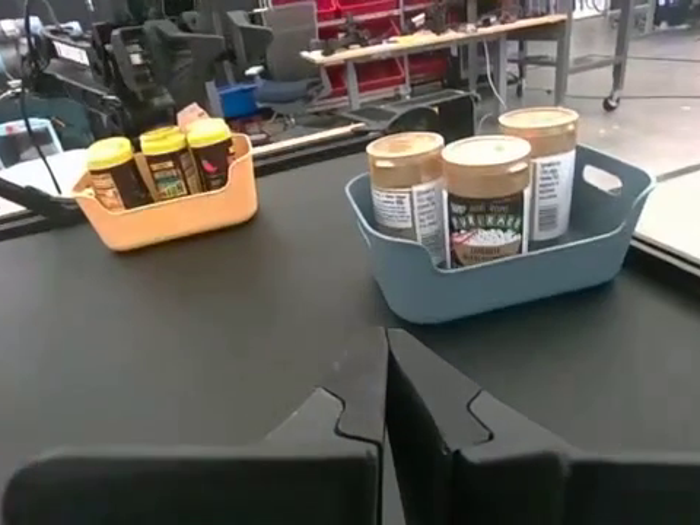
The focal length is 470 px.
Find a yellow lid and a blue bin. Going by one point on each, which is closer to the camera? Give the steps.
Yellow lid: at (113, 150), depth ~ 50.7 cm
Blue bin: at (433, 296), depth ~ 32.1 cm
Comparison: 32.1 < 50.7
Closer to the camera: blue bin
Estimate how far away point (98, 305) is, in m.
0.444
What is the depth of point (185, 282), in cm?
45.9
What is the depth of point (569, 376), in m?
0.281
